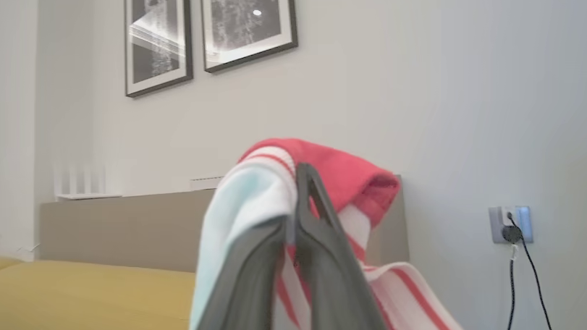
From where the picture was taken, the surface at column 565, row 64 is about 829 mm away.
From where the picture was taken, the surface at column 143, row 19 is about 1558 mm away.
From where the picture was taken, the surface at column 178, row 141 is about 1460 mm away.
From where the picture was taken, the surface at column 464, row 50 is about 939 mm away.
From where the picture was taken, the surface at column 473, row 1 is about 929 mm away.
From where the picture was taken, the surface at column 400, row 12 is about 1022 mm away.
